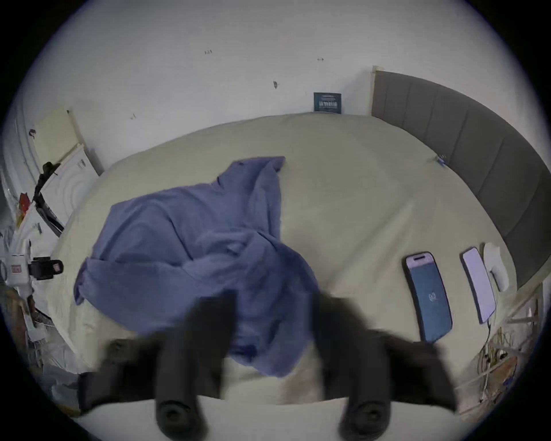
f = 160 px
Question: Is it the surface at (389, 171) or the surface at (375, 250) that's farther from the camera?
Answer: the surface at (389, 171)

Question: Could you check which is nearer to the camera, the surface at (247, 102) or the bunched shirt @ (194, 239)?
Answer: the bunched shirt @ (194, 239)

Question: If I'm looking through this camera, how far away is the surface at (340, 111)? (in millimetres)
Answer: about 833 mm

